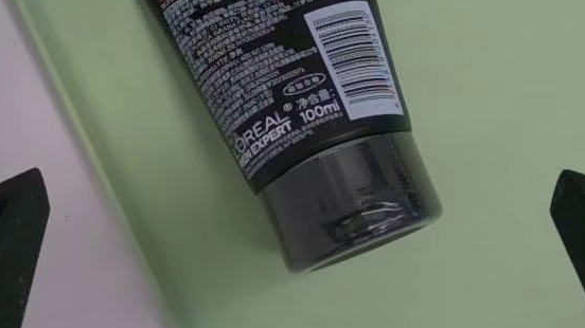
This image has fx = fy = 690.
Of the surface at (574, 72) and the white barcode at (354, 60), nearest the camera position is the white barcode at (354, 60).
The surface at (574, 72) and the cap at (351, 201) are 9.6 cm apart.
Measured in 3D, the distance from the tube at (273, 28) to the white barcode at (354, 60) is 2.5 cm.
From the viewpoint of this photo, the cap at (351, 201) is 18.3 cm away.
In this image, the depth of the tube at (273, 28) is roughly 19.8 cm.
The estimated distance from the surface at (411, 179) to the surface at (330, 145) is 2.5 cm.
